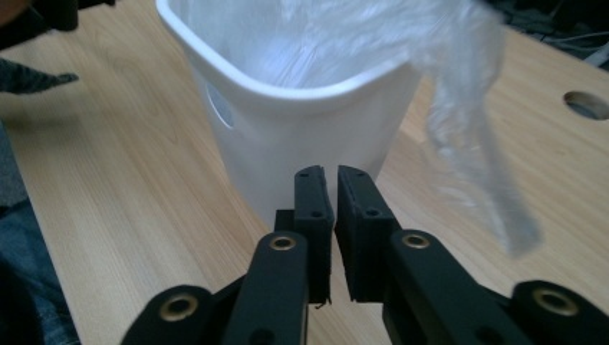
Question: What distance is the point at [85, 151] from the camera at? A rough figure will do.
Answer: Approx. 0.29 m

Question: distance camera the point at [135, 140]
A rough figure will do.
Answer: Approx. 0.30 m

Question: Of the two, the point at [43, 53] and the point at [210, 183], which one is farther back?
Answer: The point at [43, 53]

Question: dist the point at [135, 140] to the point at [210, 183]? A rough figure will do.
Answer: Approx. 0.10 m

